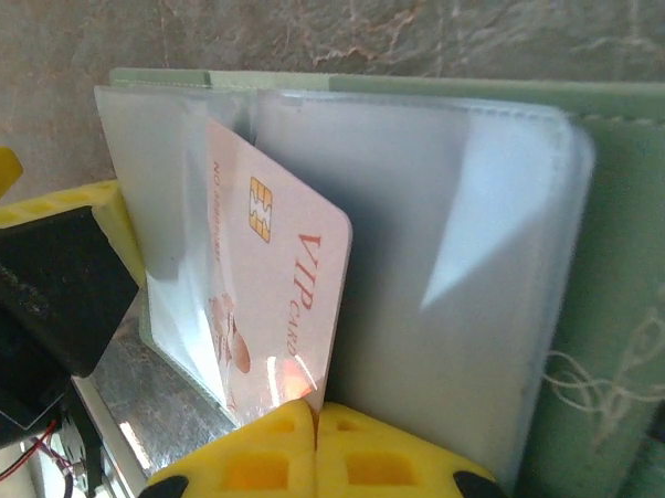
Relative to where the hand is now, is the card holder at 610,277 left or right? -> right
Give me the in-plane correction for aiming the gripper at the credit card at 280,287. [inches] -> 0.3 in to the left; 1.2 in up
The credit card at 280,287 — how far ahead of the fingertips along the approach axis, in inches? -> 0.3 in
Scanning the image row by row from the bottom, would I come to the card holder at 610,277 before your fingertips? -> no
